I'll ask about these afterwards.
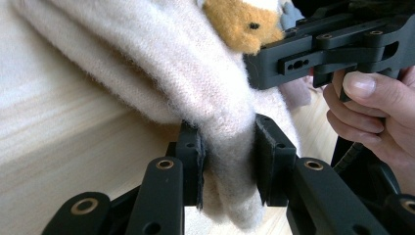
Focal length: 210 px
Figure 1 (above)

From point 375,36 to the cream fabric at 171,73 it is 10.3cm.
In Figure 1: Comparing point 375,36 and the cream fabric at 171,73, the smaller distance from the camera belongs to the cream fabric at 171,73.
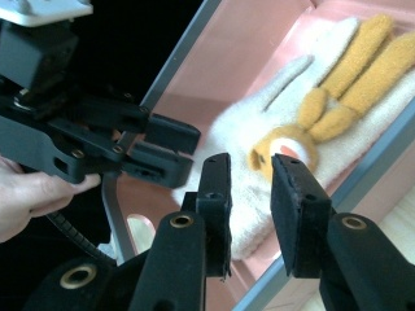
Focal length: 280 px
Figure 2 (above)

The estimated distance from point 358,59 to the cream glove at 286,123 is 6.3cm.
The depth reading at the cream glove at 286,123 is 18.8cm.
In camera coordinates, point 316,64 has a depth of 20.0cm.
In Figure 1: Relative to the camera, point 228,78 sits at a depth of 8.6cm.
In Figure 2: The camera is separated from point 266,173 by 18.3cm.
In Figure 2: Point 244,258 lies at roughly 22.2cm from the camera.
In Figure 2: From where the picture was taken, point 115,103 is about 21.9cm away.
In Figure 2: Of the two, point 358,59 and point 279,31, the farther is point 279,31.
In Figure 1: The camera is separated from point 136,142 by 11.9cm.
